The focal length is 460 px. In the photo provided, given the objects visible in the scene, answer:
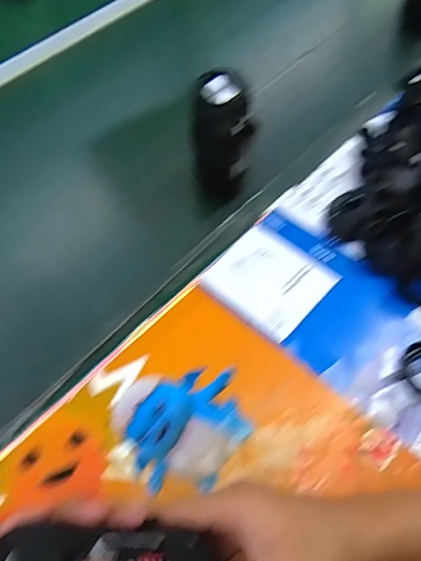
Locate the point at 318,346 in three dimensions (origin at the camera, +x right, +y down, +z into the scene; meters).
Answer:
(0.110, 0.067, 0.465)

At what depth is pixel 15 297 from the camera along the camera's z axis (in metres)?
1.022

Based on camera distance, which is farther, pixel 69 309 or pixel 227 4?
pixel 69 309

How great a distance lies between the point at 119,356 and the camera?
1.554ft

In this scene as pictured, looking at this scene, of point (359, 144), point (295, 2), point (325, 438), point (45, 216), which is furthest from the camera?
point (45, 216)

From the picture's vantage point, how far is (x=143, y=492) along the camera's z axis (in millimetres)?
395

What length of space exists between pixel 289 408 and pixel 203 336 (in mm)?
115

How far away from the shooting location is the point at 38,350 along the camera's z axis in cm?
103.1

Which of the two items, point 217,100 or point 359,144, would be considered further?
point 359,144

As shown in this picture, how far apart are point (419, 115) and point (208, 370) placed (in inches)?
18.44

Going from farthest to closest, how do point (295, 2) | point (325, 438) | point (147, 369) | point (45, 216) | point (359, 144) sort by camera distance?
point (45, 216) > point (295, 2) > point (359, 144) > point (147, 369) > point (325, 438)

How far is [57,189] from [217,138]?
57.9 cm

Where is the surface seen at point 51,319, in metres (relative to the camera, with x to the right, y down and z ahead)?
(-0.360, 0.089, 1.049)

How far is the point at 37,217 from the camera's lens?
3.291 feet

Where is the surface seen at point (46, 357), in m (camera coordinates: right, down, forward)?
(-0.366, 0.174, 1.031)

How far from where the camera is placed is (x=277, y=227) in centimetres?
54.9

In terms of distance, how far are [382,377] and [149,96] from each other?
790 mm

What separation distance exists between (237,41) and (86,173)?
41.7 cm

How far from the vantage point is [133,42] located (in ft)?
3.090

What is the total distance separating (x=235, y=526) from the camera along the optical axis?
311 mm

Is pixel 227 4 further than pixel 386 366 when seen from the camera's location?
Yes

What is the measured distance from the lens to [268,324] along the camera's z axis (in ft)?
1.583

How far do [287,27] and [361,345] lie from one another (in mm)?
672
